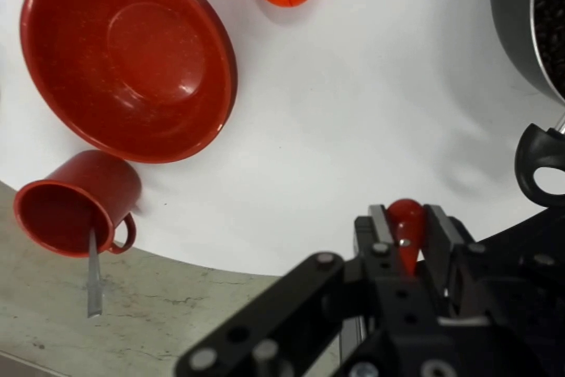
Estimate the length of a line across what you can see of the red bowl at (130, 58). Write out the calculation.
Actual span ≈ 16.9 cm
Edges: (34, 81), (236, 81)
Span in pixels = 236 − 34 = 202 px
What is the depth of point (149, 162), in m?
0.353
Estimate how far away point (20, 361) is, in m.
2.169
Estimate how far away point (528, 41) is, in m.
0.266
